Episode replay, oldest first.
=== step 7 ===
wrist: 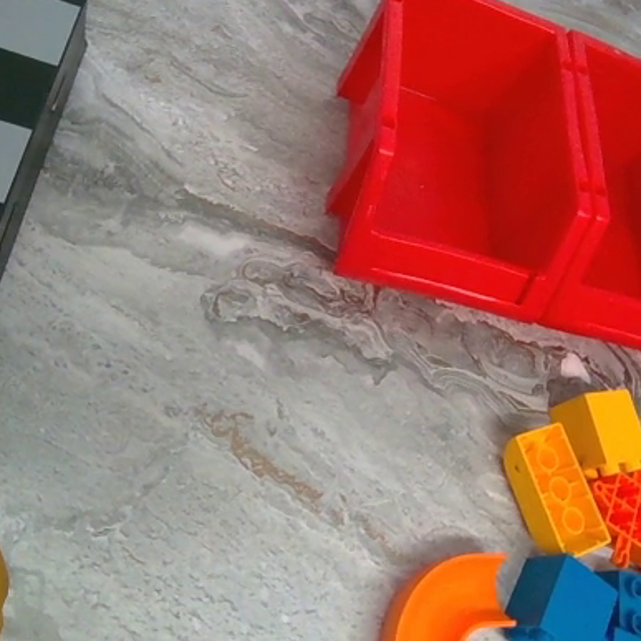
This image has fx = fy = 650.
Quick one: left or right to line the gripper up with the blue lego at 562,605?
Right
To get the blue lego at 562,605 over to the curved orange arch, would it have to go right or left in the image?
Left
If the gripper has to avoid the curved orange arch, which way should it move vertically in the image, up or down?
Up
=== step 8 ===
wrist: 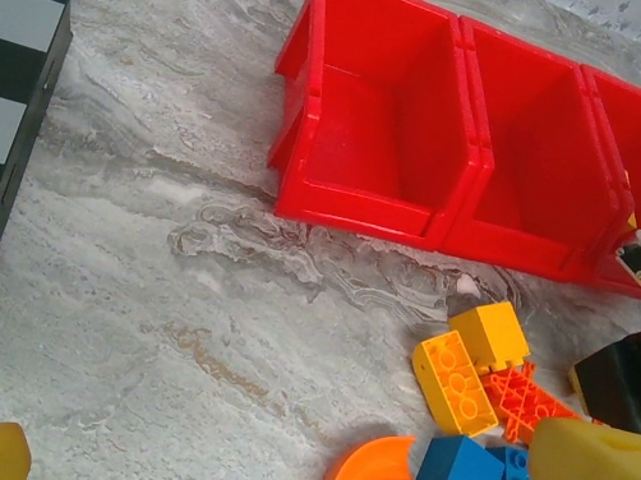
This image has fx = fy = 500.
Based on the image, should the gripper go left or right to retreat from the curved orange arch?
Left
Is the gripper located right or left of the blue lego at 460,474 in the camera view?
Left
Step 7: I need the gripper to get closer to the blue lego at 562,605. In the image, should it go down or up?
Down
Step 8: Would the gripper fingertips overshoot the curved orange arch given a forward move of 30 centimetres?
Yes
